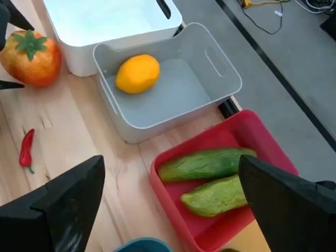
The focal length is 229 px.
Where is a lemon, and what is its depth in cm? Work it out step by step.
Location: (138, 73)
Endpoints: (116, 74), (159, 74)
Span in the image = 159 − 116 = 43 px
Actual span ≈ 6.6 cm
Distance = focal length × actual span ÷ span in the image = 229 × 6.6 ÷ 43 = 35.1 cm
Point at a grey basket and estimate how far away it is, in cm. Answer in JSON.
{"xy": [204, 84], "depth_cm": 41.2}
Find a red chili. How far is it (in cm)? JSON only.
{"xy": [26, 148], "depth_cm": 30.4}
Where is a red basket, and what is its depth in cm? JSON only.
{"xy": [260, 141], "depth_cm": 34.5}
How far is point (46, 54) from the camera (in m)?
0.311
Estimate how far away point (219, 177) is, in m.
0.332
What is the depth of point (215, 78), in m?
0.386
